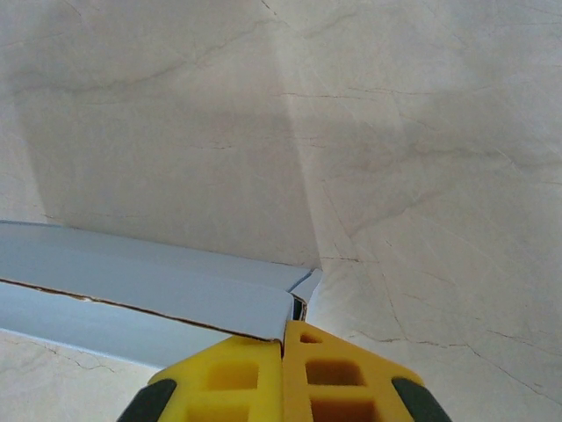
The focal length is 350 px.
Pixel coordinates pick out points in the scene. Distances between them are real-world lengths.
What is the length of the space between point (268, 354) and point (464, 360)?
0.621 ft

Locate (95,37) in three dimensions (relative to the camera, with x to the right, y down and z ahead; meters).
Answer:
(-0.151, -0.146, 0.285)

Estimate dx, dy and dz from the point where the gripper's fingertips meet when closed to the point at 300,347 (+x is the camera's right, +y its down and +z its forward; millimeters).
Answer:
(4, -6, -18)

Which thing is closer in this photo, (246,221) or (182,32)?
(246,221)

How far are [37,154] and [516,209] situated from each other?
1.172 ft

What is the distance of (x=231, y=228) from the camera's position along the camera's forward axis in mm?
245

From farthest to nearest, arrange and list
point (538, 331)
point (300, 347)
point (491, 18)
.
1. point (491, 18)
2. point (538, 331)
3. point (300, 347)

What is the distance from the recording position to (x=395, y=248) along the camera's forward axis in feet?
0.732

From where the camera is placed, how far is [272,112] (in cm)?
24.9

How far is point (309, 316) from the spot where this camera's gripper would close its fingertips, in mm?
141

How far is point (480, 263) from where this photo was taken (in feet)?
0.698

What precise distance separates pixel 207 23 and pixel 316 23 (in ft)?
0.279

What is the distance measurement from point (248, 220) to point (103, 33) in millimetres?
201

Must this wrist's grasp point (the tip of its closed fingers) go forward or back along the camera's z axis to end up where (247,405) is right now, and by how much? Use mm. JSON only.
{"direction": "back", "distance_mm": 34}

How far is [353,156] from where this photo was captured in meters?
0.234

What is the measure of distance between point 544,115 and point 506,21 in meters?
0.068

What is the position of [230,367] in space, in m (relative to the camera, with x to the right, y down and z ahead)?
(-0.010, 0.033, 0.072)

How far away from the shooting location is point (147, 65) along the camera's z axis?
0.272 m

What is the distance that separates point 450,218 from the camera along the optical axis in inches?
8.62

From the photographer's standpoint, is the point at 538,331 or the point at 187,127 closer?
the point at 538,331

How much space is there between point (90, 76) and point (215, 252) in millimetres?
181

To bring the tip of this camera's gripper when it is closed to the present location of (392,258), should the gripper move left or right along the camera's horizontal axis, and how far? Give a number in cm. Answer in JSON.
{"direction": "right", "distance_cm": 7.3}

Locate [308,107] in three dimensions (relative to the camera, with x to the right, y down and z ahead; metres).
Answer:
(0.022, -0.074, 0.244)

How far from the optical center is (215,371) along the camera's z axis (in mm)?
71

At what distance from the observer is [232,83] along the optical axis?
0.257m

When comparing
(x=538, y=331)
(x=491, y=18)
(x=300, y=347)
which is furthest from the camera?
(x=491, y=18)

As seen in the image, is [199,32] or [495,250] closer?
[495,250]
